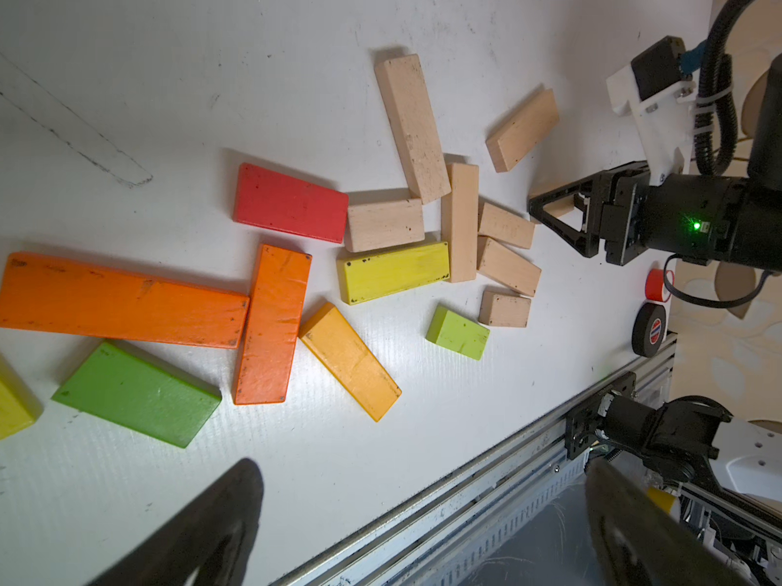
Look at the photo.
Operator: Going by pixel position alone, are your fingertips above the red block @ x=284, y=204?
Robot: no
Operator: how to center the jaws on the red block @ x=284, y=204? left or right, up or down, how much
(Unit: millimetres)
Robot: left by 79; up by 46
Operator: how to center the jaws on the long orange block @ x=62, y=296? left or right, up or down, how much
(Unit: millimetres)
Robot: left by 155; up by 24
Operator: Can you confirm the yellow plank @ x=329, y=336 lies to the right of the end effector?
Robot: no
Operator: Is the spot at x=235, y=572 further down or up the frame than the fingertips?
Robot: down
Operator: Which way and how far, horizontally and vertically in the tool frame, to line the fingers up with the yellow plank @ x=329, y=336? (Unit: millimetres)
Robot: left by 61; down by 32
